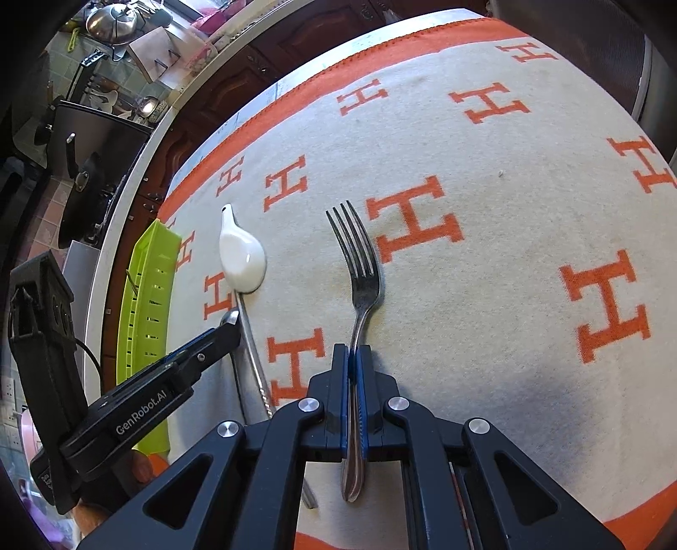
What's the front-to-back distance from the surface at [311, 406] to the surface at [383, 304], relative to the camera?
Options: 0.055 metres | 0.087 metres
0.055 metres
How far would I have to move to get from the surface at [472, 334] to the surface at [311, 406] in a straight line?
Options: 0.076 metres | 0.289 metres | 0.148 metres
0.076 metres
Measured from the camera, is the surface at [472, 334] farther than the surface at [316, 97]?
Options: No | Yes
No
